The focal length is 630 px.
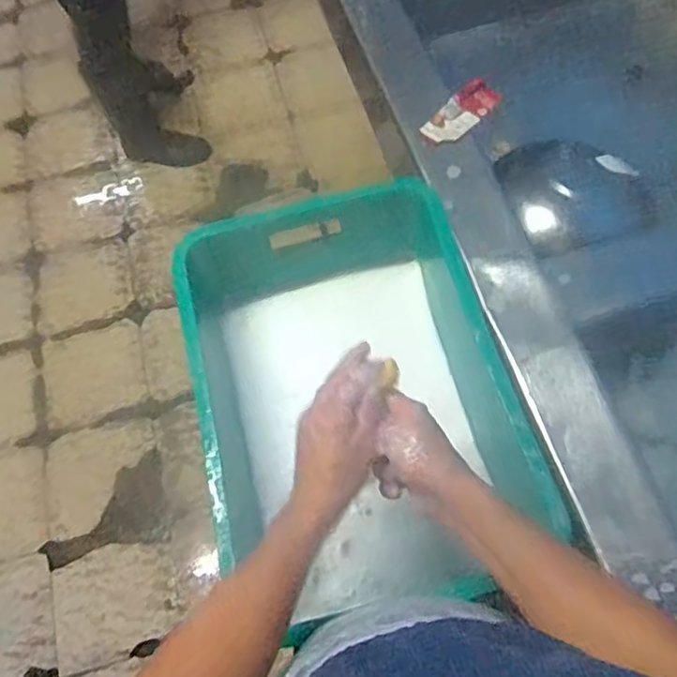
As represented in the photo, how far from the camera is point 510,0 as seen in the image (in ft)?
4.586

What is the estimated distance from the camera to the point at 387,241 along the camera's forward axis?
38.82 inches

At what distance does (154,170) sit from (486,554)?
1.918 meters

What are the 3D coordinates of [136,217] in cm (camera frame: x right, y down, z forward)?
(-65.6, -39.4, 206.1)

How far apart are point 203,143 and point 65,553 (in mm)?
1402

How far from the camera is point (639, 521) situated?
0.722 metres

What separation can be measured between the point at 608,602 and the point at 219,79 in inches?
88.07

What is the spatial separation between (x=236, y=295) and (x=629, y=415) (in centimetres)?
59.7

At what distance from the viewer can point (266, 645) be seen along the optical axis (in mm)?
512

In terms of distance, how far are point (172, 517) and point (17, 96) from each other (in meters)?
1.738

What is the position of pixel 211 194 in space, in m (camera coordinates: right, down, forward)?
(-0.428, -0.485, 2.140)

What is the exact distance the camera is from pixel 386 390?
616 mm

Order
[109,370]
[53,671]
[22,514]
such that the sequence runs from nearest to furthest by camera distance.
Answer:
1. [53,671]
2. [22,514]
3. [109,370]

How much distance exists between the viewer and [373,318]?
1022 mm

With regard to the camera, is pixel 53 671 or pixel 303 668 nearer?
pixel 303 668

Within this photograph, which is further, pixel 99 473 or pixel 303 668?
pixel 99 473

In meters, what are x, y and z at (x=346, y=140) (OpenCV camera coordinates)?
(0.027, -0.679, 2.175)

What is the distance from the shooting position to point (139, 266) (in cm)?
197.8

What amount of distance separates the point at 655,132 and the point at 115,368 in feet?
5.110

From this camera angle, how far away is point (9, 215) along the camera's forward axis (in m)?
2.157

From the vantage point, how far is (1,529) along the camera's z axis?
1.664 metres

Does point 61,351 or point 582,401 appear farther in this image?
point 61,351

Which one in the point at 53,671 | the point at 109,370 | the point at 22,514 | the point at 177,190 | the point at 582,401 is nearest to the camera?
the point at 582,401
